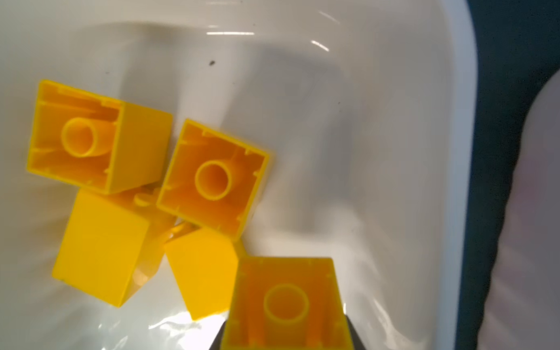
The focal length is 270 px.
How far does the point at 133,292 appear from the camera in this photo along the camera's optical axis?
0.388ft

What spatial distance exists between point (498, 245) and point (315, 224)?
8.9 cm

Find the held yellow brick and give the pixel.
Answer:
(286, 331)

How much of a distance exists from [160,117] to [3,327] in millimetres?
101

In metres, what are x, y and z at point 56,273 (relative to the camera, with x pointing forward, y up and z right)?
(0.110, -0.038, -0.091)

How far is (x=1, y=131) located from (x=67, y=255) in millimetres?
49

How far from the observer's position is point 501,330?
12.1 centimetres

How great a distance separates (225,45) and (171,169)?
0.060 m

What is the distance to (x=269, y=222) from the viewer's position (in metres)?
0.137

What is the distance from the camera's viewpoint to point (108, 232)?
4.28 inches

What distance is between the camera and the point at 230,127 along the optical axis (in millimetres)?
130

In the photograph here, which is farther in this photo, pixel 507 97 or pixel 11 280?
pixel 507 97

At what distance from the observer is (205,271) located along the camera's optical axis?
12.0 centimetres

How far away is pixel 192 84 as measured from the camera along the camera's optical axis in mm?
126

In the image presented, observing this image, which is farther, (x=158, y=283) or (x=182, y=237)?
(x=158, y=283)

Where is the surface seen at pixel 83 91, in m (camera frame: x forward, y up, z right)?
(0.097, 0.028, -0.071)

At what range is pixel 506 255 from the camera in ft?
0.413
